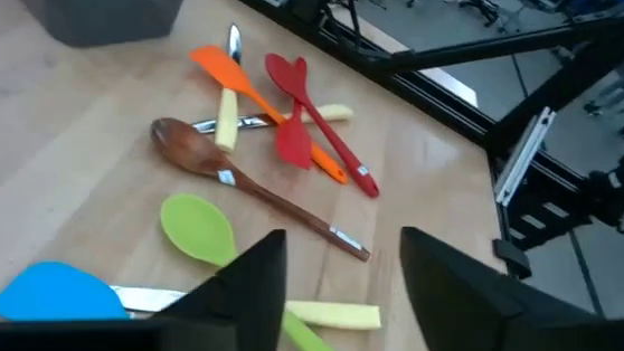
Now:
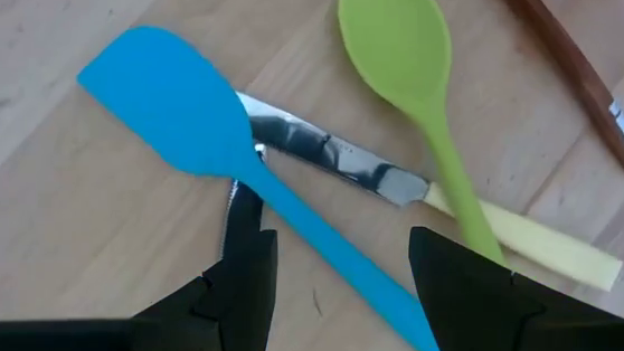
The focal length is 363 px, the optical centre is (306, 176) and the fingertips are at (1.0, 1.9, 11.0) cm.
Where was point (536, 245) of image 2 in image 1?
[327, 314]
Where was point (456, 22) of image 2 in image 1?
[233, 213]
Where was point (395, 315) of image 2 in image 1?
out of view
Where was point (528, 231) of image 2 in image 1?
[323, 309]
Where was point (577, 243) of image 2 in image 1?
[353, 306]
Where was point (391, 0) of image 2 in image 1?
[191, 211]
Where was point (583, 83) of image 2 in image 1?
[310, 222]
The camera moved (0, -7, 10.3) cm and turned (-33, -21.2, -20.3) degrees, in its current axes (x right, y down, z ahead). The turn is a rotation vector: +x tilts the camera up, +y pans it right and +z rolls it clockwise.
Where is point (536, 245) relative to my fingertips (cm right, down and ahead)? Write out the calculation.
In image 1: (327, 314)
Lens distortion: small
Without the rotation = (327, 314) rotated by (33, 21.2, 20.3) degrees = (453, 126)
Shift in y = 126 − 245 = -119 px
Pixels from centre = 126 − 176 = -50 px
Depth = (focal length × move down − pixels from centre × move ahead) / shift = (363 × (-7) − (-50) × 10.3) / (-119) = (-2541 − (-515)) / (-119) = -2026 / (-119) = 17.0 cm
Right of the camera = (x − centre x) × depth / focal length = (536 − 306) × 17.0 / 363 = 10.8 cm
Down from the camera = (y − centre y) × depth / focal length = (245 − 176) × 17.0 / 363 = 3.2 cm
Offset = (right, down, depth) − fingertips = (10.8, 3.2, 17.0) − (1.0, 1.9, 11.0) = (9.8, 1.3, 6.0) cm
Is that point where the fingertips would close? no
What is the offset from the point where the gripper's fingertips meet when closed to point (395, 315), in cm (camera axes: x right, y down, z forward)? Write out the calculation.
In image 1: out of view, so can't triangulate
Estimated depth ≈ 16.0 cm
Right of the camera = (x − centre x) × depth / focal length = (395 − 306) × 16.0 / 363 = 3.9 cm
Down from the camera = (y − centre y) × depth / focal length = (315 − 176) × 16.0 / 363 = 6.1 cm
Offset = (right, down, depth) − fingertips = (3.9, 6.1, 16.0) − (1.0, 1.9, 11.0) = (2.9, 4.2, 5.0) cm
Is that point where the fingertips would close? no
